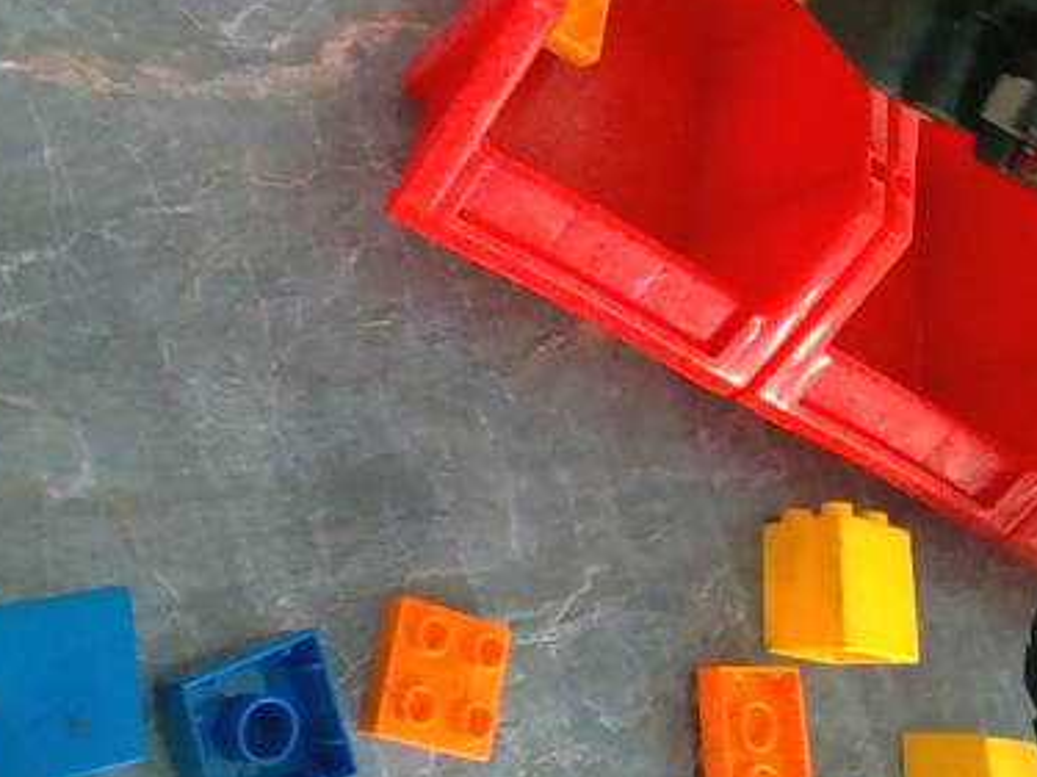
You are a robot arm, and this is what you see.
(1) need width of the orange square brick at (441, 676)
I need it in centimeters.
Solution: Something like 3.4 centimeters.
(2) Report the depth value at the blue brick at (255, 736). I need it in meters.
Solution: Maybe 0.228 meters.
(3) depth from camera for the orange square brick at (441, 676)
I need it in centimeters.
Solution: I'd say 26.0 centimeters.
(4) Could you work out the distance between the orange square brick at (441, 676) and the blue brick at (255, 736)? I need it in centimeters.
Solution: It's about 5.0 centimeters.
